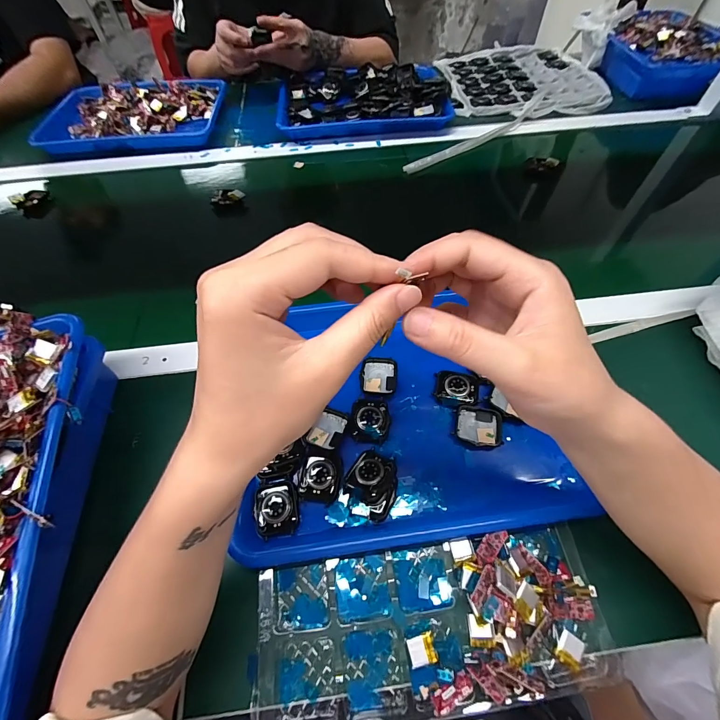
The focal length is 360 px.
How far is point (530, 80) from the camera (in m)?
0.734
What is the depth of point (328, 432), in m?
0.340
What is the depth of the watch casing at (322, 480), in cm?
31.9
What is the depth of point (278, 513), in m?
0.305
